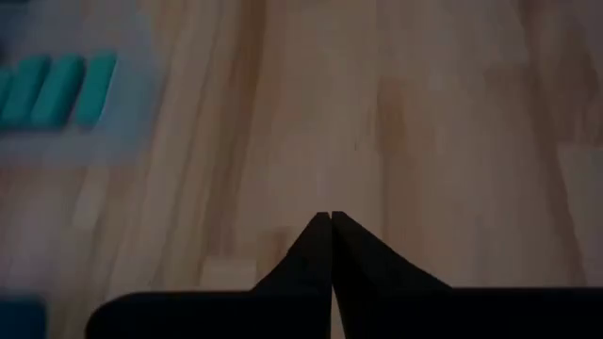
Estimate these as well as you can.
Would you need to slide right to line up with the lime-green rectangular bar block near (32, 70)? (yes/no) no
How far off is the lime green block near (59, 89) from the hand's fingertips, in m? approximately 0.313 m
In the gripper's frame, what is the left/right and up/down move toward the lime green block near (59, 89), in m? 0.241 m to the left; 0.031 m up
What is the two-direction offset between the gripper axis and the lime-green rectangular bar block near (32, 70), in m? 0.275 m to the left; 0.049 m up
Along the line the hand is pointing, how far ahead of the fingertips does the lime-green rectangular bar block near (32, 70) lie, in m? approximately 0.214 m
